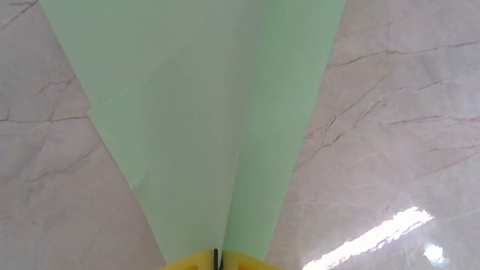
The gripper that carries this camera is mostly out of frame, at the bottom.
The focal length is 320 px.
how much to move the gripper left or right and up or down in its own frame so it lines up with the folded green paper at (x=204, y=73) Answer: left: 0.5 cm / up: 4.7 cm
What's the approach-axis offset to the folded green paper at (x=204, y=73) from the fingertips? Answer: 4.1 cm
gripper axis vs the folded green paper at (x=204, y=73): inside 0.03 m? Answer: no
